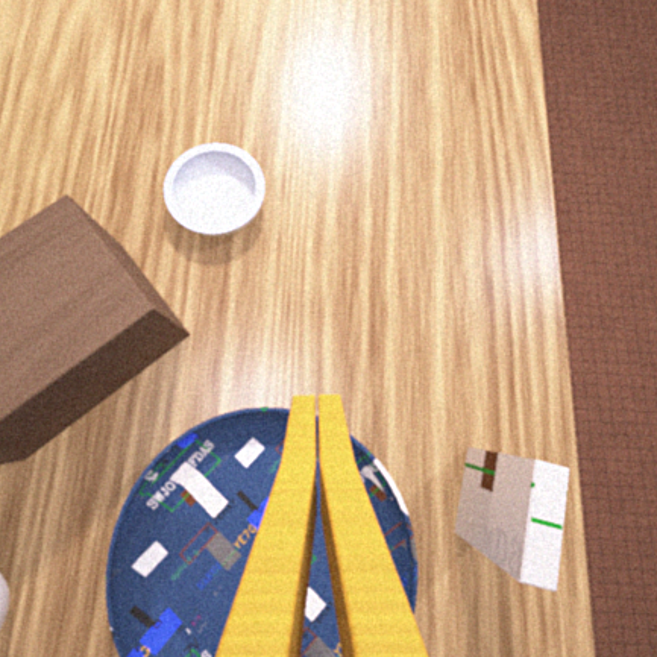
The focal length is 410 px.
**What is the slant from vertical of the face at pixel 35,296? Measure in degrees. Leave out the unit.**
90

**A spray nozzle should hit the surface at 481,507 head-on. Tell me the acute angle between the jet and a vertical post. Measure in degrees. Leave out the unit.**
90

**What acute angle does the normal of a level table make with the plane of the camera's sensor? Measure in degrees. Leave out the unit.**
78

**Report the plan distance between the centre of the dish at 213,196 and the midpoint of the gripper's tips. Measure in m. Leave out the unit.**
0.139

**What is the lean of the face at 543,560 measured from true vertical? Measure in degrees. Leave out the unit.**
90

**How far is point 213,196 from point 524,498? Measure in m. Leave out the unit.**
0.215

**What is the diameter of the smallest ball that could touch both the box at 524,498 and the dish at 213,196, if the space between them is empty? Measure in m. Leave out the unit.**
0.170

